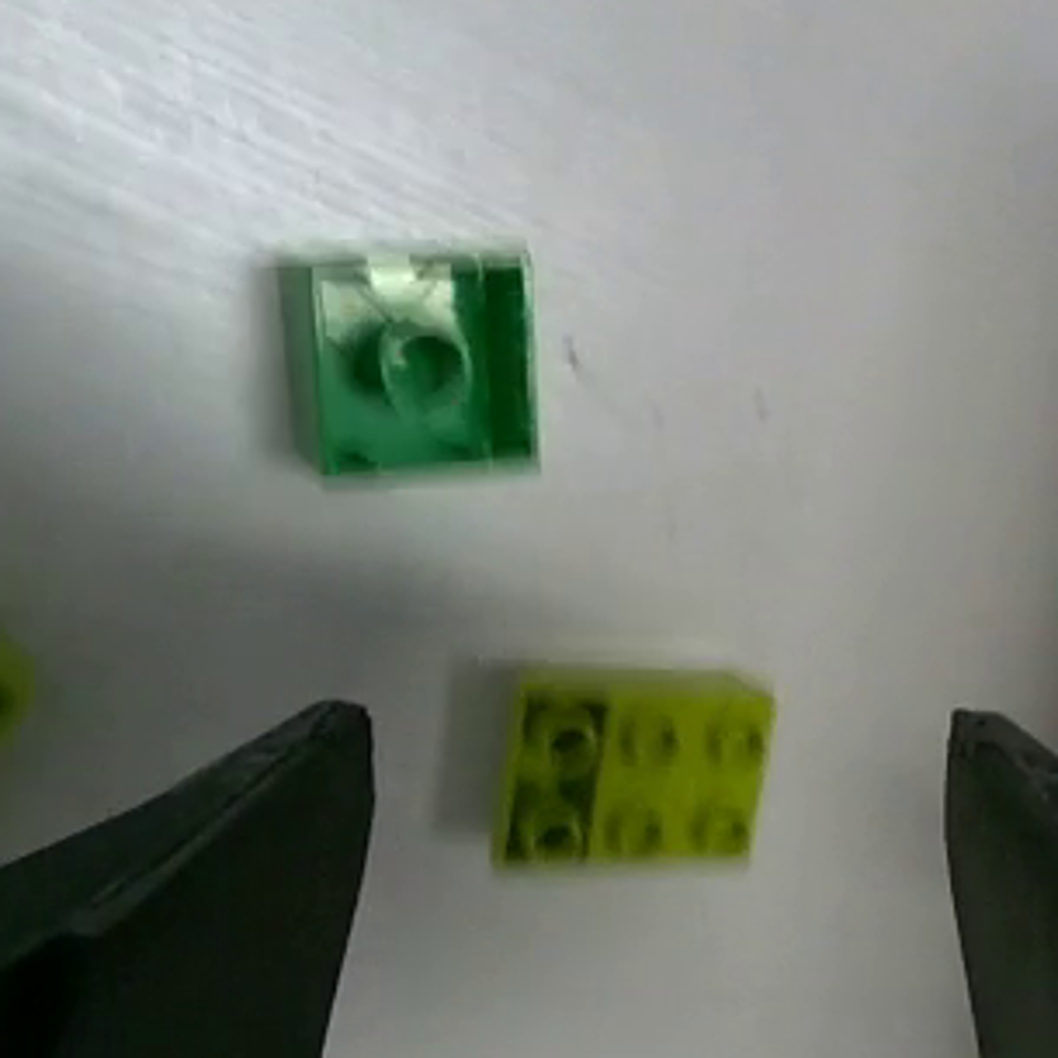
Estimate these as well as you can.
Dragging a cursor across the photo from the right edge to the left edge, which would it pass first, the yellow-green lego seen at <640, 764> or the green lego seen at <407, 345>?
the yellow-green lego

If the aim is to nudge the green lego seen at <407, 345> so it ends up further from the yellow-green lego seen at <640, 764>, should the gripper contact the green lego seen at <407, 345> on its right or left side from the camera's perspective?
right

